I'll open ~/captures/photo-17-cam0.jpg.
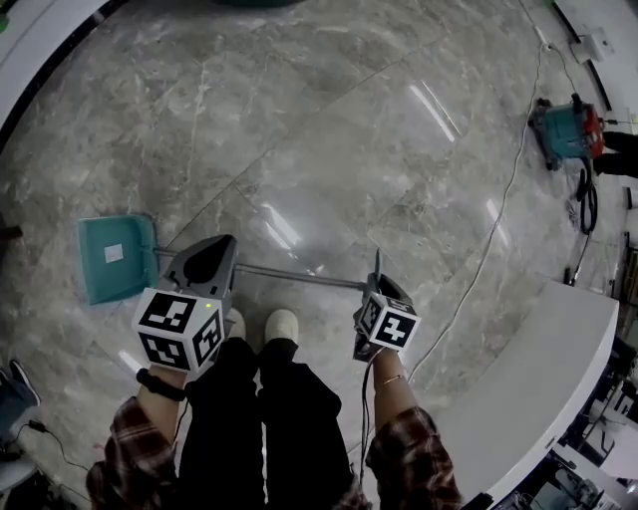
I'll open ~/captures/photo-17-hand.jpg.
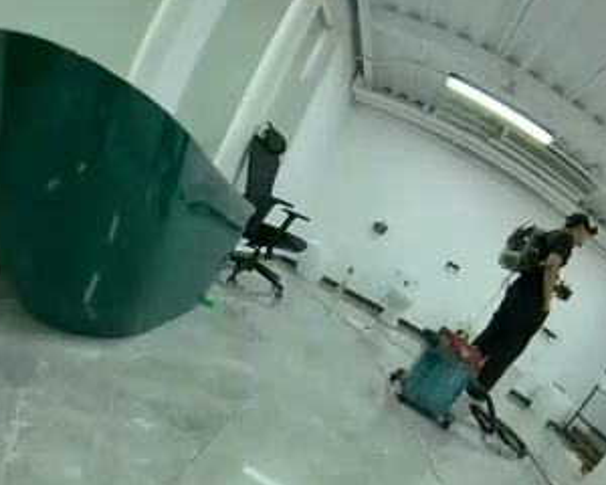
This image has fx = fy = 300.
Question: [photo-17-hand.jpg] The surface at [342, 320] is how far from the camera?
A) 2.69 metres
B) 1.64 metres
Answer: A)

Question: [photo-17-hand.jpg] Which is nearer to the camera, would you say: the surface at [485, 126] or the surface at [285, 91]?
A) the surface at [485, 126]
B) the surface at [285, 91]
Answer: B)

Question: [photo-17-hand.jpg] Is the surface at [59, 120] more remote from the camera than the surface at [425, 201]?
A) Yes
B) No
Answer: B)

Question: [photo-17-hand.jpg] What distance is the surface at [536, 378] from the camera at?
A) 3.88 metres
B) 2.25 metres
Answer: A)

